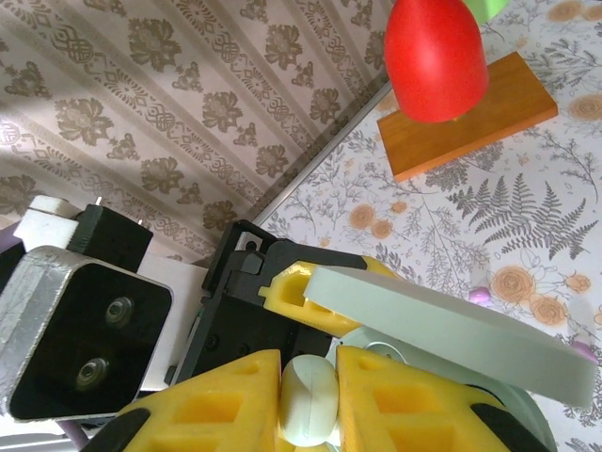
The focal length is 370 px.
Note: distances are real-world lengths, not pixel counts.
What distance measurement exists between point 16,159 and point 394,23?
0.50m

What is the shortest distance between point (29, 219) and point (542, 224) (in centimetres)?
45.6

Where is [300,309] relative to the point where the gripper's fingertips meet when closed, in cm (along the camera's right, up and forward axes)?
(-0.2, 0.8, 3.0)

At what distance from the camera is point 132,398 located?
112 millimetres

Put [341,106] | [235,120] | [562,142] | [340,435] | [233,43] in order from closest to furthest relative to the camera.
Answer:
[340,435]
[562,142]
[233,43]
[235,120]
[341,106]

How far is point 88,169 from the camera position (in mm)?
532

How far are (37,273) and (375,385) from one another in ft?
0.29

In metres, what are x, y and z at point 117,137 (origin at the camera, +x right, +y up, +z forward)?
(-0.270, 0.128, 0.528)

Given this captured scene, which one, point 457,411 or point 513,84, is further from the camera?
point 513,84

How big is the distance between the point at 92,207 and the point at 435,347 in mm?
106

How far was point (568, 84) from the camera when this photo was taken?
1.518 ft

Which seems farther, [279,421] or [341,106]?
[341,106]

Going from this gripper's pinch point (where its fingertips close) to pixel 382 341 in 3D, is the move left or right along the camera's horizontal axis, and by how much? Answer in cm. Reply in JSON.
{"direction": "right", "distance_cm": 2.0}

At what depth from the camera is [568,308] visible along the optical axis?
0.36 metres

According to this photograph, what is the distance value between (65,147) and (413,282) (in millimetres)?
499

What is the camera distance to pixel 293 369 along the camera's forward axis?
0.270 feet

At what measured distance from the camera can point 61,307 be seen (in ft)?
0.30

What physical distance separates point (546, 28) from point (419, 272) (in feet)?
1.31

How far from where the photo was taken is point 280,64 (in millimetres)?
594

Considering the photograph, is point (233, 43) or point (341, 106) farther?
point (341, 106)

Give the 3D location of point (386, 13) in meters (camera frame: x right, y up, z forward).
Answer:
(0.145, 0.372, 0.639)

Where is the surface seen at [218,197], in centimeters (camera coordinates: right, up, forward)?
(-15.5, 5.2, 67.1)

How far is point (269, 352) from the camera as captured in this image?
8.7 centimetres

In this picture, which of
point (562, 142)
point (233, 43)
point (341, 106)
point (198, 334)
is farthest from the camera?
point (341, 106)

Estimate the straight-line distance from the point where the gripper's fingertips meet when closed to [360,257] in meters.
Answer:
0.04

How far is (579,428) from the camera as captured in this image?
315 millimetres

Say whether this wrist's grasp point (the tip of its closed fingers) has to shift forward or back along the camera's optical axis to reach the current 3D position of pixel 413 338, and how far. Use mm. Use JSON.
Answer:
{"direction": "back", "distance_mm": 30}
